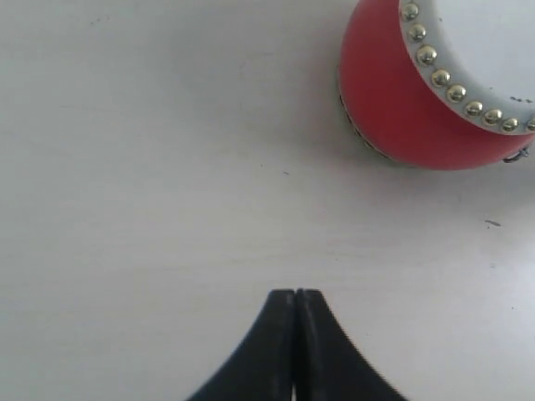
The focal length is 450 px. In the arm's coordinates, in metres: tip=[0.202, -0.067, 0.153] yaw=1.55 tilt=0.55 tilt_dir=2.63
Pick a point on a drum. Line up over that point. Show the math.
Drum: pixel (452, 83)
Where the gripper would land: (220, 285)
Error right in the image ≈ 0.100 m
Error up in the image ≈ 0.104 m
Image right, in the arm's axes = (cos(yaw), sin(yaw)) = (cos(1.55), sin(1.55)) = (0.021, 1.000)
Image up, in the arm's axes = (-sin(yaw), cos(yaw)) = (-1.000, 0.021)
Move = error right × image right + error up × image up = 0.100 × (0.021, 1.000) + 0.104 × (-1.000, 0.021) = (-0.102, 0.102) m
Target = tip + move = (0.202, -0.067) + (-0.102, 0.102) = (0.100, 0.035) m
Distance to move = √((-0.102)² + 0.102²) = 0.144 m
Lined up already (within 0.02 m)? 0.144 ≥ 0.02, so no
